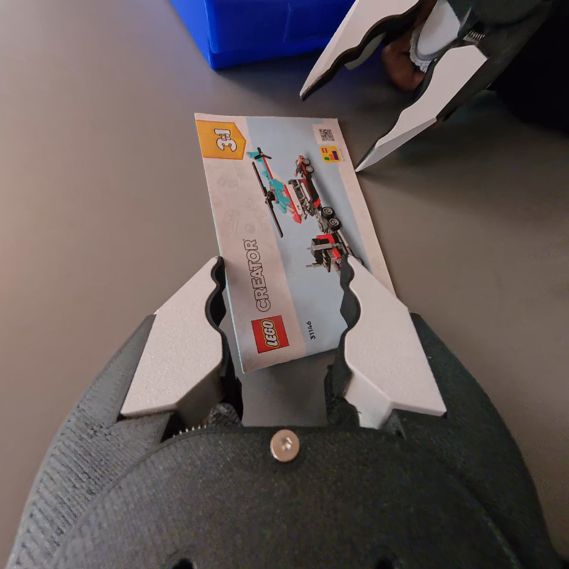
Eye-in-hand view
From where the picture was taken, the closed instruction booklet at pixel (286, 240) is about 7 in away.
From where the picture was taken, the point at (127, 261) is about 6 in away.
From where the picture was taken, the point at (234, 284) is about 6 in away.
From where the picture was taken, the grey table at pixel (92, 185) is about 6 in away.
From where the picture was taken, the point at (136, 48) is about 8 in away.
